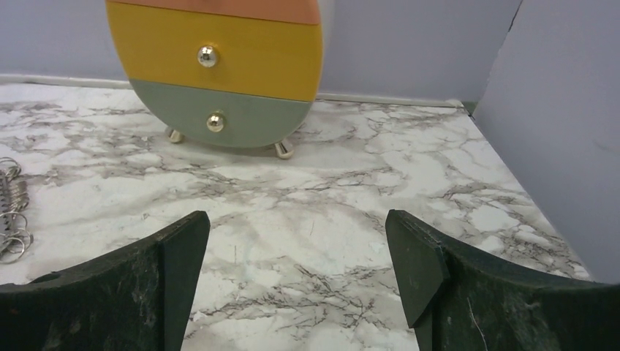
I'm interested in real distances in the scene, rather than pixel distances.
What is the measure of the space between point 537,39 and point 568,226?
0.28 m

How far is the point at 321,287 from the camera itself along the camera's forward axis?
0.932 feet

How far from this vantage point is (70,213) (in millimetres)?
328

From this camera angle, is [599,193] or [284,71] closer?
[284,71]

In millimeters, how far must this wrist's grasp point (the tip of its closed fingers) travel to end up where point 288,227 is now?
189

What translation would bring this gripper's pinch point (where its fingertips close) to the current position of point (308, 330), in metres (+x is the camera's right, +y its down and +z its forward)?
(0.003, 0.105, 0.105)

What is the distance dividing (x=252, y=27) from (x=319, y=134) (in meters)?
0.20

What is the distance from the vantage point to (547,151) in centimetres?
42.9

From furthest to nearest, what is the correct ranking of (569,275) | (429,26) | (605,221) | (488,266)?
(429,26) > (605,221) > (569,275) > (488,266)

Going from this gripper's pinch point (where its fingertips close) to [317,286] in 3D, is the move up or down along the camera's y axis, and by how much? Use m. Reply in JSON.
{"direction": "down", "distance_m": 0.079}

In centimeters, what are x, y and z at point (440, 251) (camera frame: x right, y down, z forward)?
(3.8, 2.2, 9.4)

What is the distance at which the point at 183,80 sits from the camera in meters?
0.35

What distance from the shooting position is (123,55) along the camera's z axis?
13.58 inches

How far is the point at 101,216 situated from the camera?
0.33 metres

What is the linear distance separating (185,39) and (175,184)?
16.1cm

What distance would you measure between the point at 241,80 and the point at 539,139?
16.39 inches

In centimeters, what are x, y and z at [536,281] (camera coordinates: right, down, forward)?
(4.6, 2.1, 6.4)

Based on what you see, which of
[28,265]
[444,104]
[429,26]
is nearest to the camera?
[28,265]

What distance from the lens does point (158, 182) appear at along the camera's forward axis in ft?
1.22

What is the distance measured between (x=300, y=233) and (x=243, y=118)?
0.494 feet

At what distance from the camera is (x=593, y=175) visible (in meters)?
0.36

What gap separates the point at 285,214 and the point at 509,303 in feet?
0.97

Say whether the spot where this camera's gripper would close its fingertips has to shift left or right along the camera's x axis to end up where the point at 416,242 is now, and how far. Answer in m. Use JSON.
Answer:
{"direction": "right", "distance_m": 0.044}

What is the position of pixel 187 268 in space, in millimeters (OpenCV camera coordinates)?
(-48, 35, 122)

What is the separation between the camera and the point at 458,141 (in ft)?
1.60

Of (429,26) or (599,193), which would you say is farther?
(429,26)

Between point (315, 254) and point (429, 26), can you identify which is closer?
point (315, 254)
